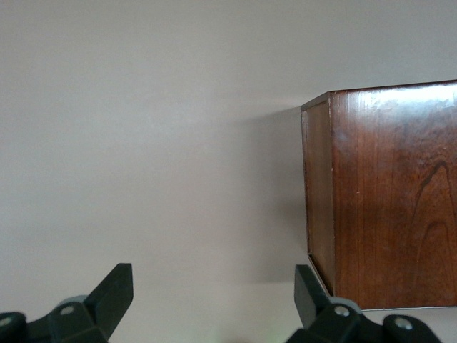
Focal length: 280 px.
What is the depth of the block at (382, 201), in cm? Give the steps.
Actual span ~ 34.0 cm
Endpoints: (378, 87), (386, 307)
Span in the image = sqrt((386 - 378)**2 + (307 - 87)**2) = 220 px
Depth = focal length * actual span / span in the image = 280 * 34.0 / 220 = 43.3 cm
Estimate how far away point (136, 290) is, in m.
0.691
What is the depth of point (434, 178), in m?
0.403
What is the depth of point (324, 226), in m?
0.477
